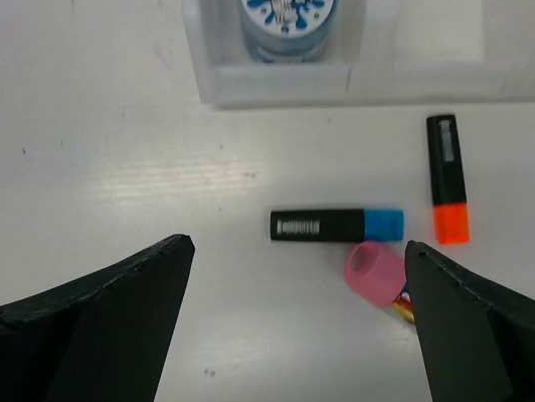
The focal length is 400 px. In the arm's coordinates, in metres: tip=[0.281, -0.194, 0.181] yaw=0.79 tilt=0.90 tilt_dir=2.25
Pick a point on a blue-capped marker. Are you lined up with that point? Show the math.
Blue-capped marker: pixel (337, 225)
Where the gripper would land, going straight down: (276, 227)
Gap right in the picture ~ 0.047 m
Gap up in the picture ~ 0.001 m
Picture right, in the arm's axes = (cos(yaw), sin(yaw)) = (cos(0.79), sin(0.79)) = (0.704, 0.710)
Picture up, in the arm's axes = (-sin(yaw), cos(yaw)) = (-0.710, 0.704)
Move = gap right * picture right + gap up * picture up = 0.047 * (0.704, 0.710) + 0.001 * (-0.710, 0.704) = (0.032, 0.034) m
New position = tip + move = (0.281, -0.194) + (0.032, 0.034) = (0.313, -0.160) m
Length of the move = sqrt(0.032**2 + 0.034**2) = 0.047 m
Lined up (within 0.02 m)? 0.047 >= 0.02, so no
